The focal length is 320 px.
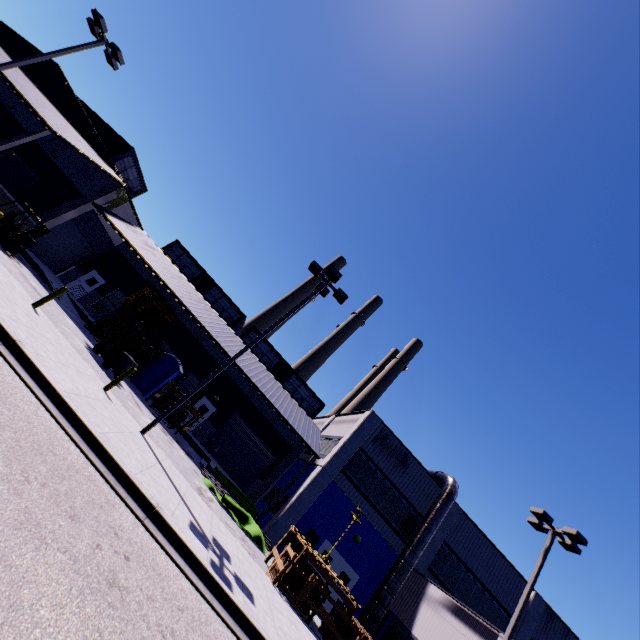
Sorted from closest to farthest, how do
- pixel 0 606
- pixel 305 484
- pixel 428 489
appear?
1. pixel 0 606
2. pixel 305 484
3. pixel 428 489

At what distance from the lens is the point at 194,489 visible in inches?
505

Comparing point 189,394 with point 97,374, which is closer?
point 189,394

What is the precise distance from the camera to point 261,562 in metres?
13.4

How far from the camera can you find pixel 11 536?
3549 millimetres

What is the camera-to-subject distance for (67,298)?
22.6 meters

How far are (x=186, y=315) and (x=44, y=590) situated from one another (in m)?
26.4

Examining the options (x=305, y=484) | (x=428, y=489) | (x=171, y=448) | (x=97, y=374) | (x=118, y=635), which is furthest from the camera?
(x=428, y=489)

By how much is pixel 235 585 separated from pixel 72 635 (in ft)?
18.4

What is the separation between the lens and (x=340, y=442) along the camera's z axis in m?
21.4

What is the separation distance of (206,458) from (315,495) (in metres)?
8.28

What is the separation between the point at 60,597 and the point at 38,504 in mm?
1385

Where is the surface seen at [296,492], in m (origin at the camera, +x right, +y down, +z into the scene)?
(-1.45, 10.65, 19.77)

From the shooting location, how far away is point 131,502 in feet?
22.2

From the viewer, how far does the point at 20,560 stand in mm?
3416

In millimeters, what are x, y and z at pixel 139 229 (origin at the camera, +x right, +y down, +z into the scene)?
(-15952, -7998, 28281)

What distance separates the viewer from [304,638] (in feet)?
31.6

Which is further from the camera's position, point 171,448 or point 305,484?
point 305,484

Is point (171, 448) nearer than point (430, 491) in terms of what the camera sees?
Yes

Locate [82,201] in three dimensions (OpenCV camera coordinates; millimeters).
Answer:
(-16664, -8315, 22453)

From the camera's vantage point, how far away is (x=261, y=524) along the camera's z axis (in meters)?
20.4

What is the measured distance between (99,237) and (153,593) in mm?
28255

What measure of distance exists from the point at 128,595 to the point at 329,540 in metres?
17.5
